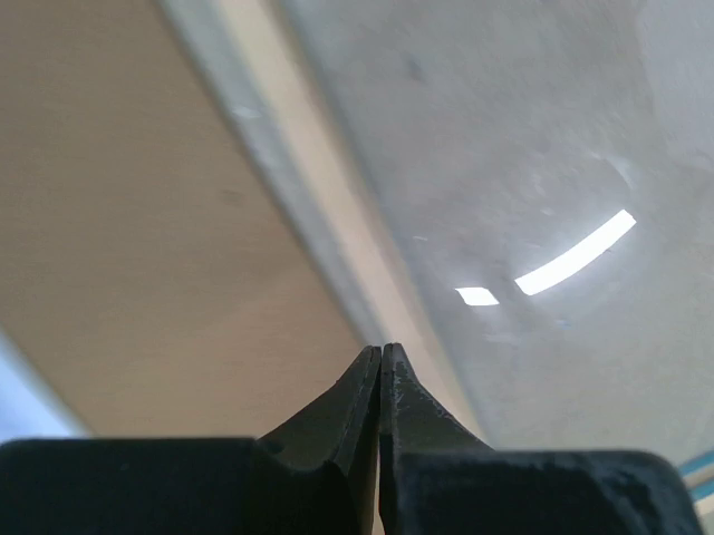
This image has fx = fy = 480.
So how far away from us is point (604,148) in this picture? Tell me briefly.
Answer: Relative to the camera, point (604,148) sits at a depth of 191 millimeters.
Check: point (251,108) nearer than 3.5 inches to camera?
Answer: nope
